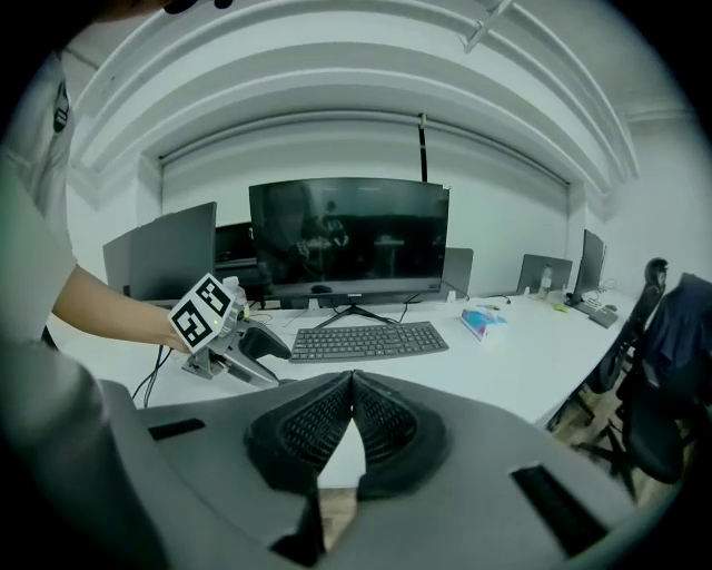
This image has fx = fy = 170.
Prompt: narrower than 7.6 in, the monitor? (Y/N)
Response: N

